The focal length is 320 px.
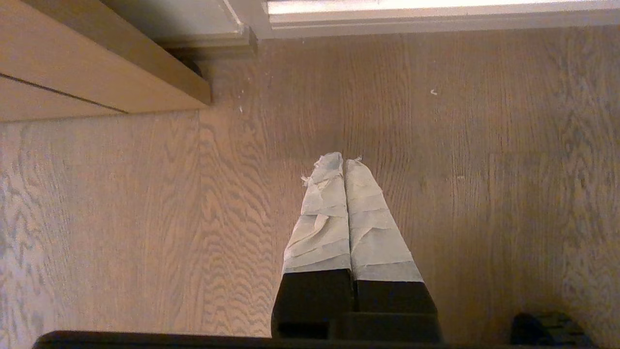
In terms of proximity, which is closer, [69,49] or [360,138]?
[69,49]

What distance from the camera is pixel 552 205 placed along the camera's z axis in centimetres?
55.2

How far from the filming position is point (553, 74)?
548mm

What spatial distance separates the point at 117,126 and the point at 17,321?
43.1cm

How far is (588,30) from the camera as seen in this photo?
0.545 meters

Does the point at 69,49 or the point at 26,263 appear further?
the point at 26,263

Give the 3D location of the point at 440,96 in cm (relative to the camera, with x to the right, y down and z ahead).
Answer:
(22.8, -14.6, 55.7)

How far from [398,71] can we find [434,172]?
7.52 inches

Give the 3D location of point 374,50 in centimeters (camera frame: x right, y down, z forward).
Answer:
(11.2, -22.9, 56.0)

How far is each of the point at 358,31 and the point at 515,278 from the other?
0.521 m

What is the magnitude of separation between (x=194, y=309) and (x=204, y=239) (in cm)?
13.2

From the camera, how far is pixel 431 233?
561 mm

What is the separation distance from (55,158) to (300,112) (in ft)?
1.530

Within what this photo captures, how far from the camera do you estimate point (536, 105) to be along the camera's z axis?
55.0cm

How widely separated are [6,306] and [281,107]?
65.6 centimetres

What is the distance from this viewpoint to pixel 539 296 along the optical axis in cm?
55.5

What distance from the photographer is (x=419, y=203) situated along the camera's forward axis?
561 mm

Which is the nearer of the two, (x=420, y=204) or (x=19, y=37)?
(x=19, y=37)

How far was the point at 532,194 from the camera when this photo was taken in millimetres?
553

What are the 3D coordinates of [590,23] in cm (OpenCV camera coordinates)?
(48.2, -26.9, 53.9)

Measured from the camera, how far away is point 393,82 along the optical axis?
56.0cm
